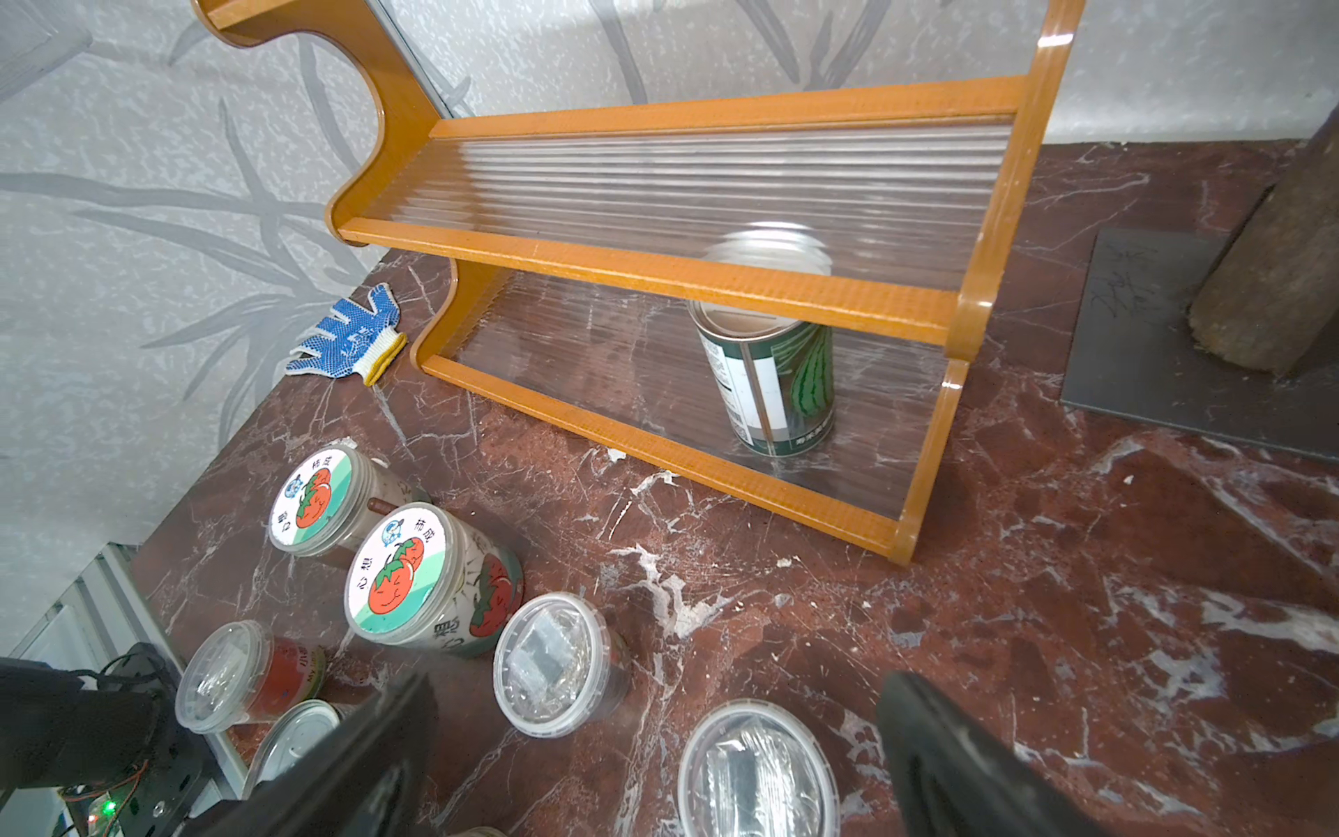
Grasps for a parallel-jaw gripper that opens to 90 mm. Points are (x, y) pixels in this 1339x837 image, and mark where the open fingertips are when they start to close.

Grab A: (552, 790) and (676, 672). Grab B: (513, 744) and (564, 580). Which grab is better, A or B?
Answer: B

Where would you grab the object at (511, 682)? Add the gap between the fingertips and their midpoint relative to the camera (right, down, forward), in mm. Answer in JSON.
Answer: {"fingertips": [[553, 759], [593, 587]], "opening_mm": 90, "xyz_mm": [-49, 141, 290]}

